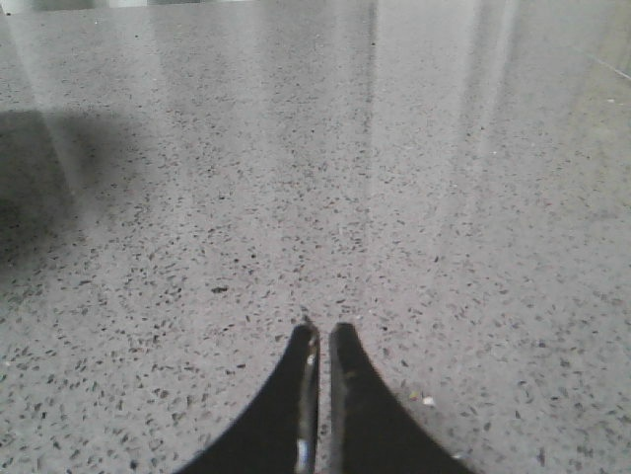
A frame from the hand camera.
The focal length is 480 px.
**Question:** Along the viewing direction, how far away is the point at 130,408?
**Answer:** Depth: 15.1cm.

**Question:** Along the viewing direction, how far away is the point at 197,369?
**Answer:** Depth: 16.2cm.

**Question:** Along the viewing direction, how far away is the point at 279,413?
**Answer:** Depth: 7.7cm.

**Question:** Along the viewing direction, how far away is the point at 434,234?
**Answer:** Depth: 21.8cm.

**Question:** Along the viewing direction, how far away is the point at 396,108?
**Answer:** Depth: 33.0cm.

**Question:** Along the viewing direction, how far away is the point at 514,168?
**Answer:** Depth: 26.3cm.

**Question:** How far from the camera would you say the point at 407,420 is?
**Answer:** Approximately 7.4cm.

